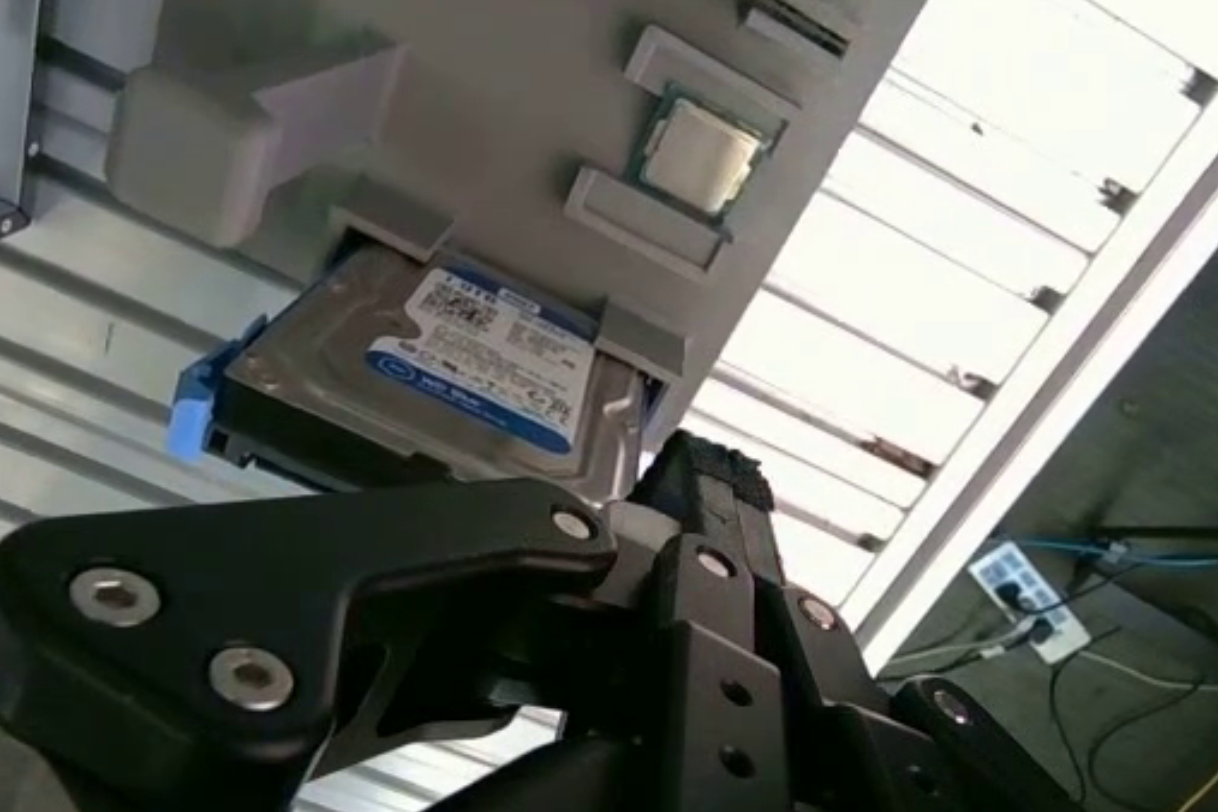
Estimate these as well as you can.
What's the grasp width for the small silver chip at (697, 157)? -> About 1.4 inches.
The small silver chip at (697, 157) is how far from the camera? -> About 12.4 inches.
